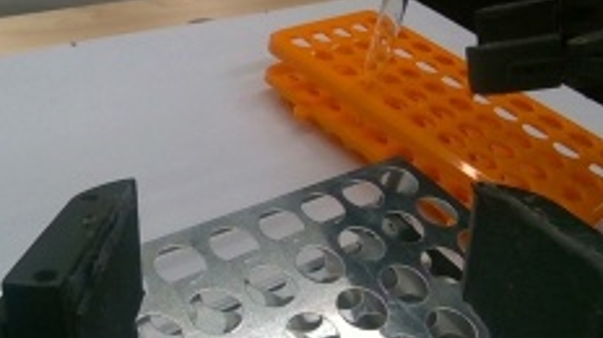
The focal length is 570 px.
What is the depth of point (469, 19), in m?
1.227
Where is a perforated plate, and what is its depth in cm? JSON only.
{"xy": [305, 289], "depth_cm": 20.2}
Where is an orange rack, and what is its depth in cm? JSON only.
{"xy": [401, 110], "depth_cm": 35.9}
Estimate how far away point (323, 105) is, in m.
0.401
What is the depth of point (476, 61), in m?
0.259
